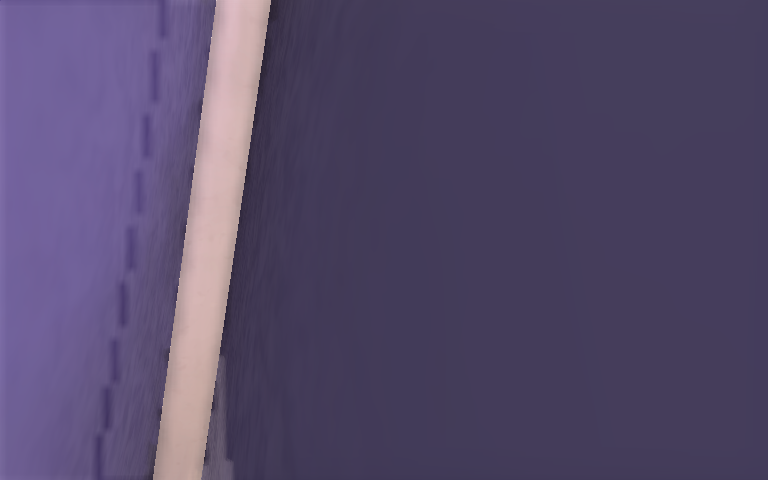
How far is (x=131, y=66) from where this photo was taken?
0.306 m

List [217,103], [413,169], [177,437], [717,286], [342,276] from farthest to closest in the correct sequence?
[177,437] > [217,103] > [342,276] > [413,169] > [717,286]

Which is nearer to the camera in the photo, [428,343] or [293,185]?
[428,343]

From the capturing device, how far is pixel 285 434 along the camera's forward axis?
0.745ft

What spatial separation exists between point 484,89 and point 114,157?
1.123 feet

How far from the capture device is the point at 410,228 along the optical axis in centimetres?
11.4

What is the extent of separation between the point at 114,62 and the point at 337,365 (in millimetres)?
302

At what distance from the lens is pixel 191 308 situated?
1.088m

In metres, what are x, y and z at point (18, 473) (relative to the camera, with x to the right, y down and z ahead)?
(-0.228, 0.145, 0.203)

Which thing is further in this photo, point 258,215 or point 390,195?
point 258,215

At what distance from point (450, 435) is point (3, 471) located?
0.880 feet

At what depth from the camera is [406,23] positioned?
137 mm

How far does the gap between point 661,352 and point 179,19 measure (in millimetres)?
664

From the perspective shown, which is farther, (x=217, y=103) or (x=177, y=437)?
(x=177, y=437)

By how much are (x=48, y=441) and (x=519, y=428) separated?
343 millimetres

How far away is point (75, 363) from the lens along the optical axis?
271mm

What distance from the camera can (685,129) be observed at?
4.8 cm

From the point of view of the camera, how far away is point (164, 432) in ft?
3.643

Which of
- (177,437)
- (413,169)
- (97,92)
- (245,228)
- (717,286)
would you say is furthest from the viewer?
(177,437)

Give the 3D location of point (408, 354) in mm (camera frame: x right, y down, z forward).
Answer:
(8, 37, 105)

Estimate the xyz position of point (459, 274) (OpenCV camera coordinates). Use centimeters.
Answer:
(2.0, 0.9, 8.8)

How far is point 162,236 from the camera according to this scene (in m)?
0.615

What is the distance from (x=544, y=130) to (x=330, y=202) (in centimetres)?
14.8
